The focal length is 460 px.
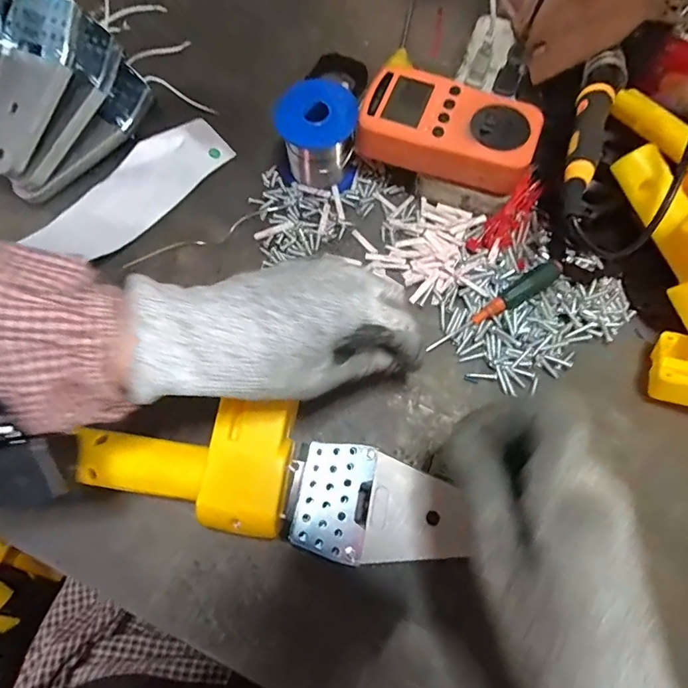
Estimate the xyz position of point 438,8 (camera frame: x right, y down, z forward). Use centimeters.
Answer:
(9.4, -33.4, 45.3)

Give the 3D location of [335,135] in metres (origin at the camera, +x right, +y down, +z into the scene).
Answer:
(-0.006, -0.155, 0.339)

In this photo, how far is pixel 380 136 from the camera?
0.333 metres

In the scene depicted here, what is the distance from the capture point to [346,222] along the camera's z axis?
37.6 centimetres

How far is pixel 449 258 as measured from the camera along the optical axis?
358 millimetres

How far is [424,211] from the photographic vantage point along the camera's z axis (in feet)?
1.232

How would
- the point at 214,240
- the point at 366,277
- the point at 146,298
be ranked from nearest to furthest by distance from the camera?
the point at 146,298
the point at 366,277
the point at 214,240

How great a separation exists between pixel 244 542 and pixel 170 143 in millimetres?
323

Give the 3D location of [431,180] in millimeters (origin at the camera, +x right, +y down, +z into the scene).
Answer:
(69, -129, 360)

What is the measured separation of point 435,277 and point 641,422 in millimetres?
178

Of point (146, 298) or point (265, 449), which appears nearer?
point (146, 298)

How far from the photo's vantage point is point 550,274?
337mm

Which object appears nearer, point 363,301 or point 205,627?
point 363,301

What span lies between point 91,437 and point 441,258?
275 millimetres

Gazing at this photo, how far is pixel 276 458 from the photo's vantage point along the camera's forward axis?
271 millimetres

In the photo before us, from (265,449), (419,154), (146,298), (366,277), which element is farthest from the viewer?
(419,154)

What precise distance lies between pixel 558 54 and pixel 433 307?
0.222 metres

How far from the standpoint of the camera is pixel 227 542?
0.971ft

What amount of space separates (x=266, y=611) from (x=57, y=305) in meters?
0.228

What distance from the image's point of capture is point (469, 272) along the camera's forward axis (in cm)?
35.3

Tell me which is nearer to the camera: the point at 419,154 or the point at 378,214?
the point at 419,154

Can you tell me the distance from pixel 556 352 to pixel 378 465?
0.525 feet

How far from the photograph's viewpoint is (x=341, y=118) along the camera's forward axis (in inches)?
13.33
